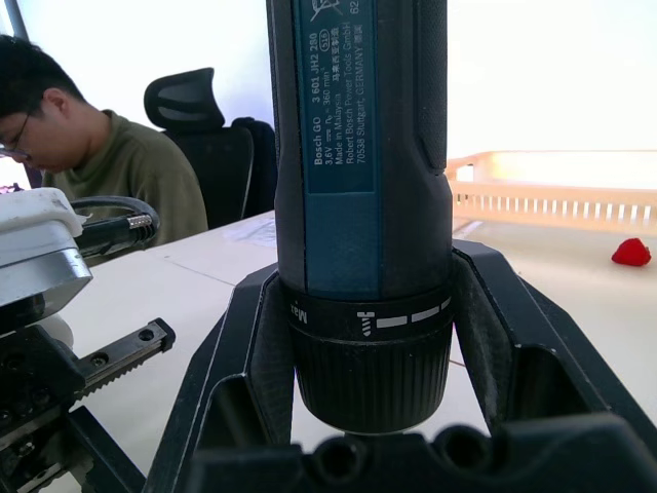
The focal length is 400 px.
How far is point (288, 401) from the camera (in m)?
0.08
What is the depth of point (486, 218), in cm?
52.5
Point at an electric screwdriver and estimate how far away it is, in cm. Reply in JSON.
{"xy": [359, 66], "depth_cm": 6.6}
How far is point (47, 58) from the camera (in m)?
0.82
